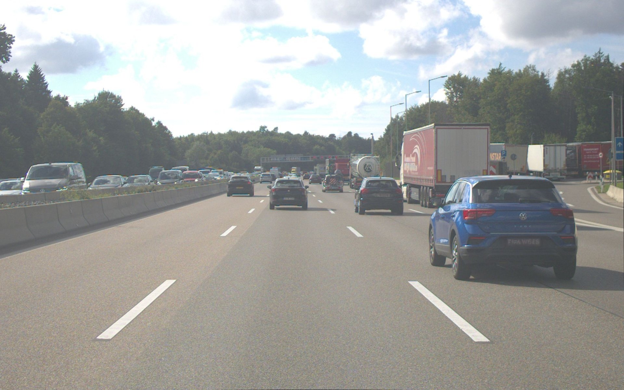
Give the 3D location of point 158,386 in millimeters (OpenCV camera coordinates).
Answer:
(-1089, 1397, 8010)

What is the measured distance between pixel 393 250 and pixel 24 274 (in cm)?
860

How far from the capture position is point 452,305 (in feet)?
43.6

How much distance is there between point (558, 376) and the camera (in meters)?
8.60

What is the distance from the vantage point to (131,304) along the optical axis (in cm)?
1332

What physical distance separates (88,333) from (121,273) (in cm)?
648

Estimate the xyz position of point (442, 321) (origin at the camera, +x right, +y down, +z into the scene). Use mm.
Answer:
(1410, 1382, 11842)

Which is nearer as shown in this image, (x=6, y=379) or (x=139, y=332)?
(x=6, y=379)

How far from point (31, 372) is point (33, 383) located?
0.51 meters

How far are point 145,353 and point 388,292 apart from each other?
18.6ft

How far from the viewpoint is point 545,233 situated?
14.6 m

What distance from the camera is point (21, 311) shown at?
1256 cm

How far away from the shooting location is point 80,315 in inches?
476

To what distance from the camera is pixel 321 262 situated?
64.4ft

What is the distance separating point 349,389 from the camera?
8038mm

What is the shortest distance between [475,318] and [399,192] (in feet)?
102

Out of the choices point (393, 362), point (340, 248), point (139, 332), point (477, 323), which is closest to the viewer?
point (393, 362)

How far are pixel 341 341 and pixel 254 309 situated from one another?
2.51 m

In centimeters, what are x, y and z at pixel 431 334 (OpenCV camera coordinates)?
(118, 139, 1081)

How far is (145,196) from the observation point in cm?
4425

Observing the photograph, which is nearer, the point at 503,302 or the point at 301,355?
the point at 301,355

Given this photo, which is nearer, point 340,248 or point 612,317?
point 612,317

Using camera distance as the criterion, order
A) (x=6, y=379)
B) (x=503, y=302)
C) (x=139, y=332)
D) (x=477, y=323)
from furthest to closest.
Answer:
(x=503, y=302) > (x=477, y=323) > (x=139, y=332) > (x=6, y=379)
